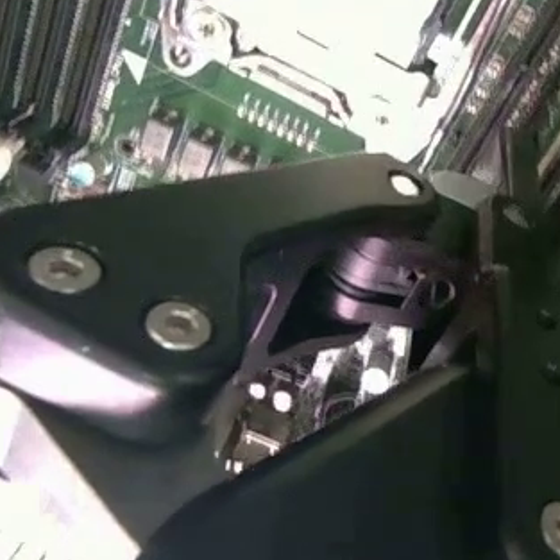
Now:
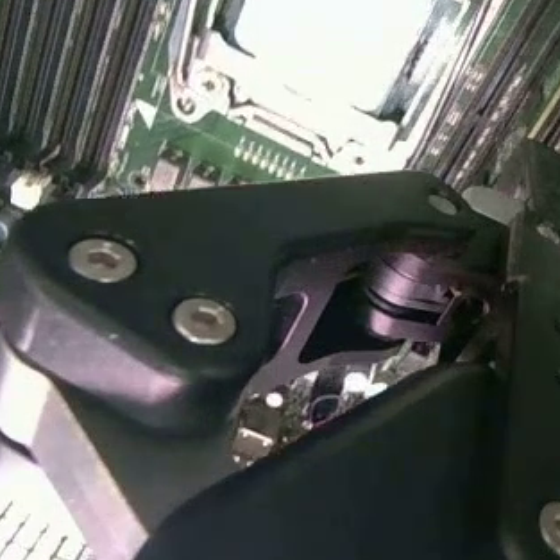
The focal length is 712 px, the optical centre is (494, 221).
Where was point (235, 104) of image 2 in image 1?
[238, 53]
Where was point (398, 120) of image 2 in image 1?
[429, 72]
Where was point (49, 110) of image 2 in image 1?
[20, 61]
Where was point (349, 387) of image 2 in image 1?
[366, 387]
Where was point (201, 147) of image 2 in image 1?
[198, 106]
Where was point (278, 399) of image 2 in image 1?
[287, 401]
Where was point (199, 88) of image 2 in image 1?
[196, 34]
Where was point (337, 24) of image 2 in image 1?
out of view
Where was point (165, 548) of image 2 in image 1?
on the gripper
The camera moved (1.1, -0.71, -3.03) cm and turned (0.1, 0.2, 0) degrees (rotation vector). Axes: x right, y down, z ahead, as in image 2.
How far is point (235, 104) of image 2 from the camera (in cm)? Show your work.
Same point in image 1: (238, 53)
Lens distortion: small
Corrected for the turn = (238, 53) rotated by (-0.1, -0.2, 0) degrees = (235, 54)
Disparity in y = 54 − 104 = -50 px
Pixels from centre = 54 − 221 = -167 px
Depth = (focal length × move down − pixels from centre × move ahead) / disparity = (712 × (-0.71) − (-167) × (-3.03)) / (-50) = (-505.52 − 506.01) / (-50) = -1011.53 / (-50) = 20.2 cm
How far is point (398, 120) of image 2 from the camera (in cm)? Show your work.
Same point in image 1: (429, 72)
Lens distortion: small
Corrected for the turn = (429, 72) rotated by (-0.1, -0.2, 0) degrees = (427, 73)
Disparity in y = 73 − 120 = -47 px
Pixels from centre = 73 − 221 = -148 px
Depth = (focal length × move down − pixels from centre × move ahead) / disparity = (712 × (-0.71) − (-148) × (-3.03)) / (-47) = (-505.52 − 448.44) / (-47) = -953.96 / (-47) = 20.3 cm
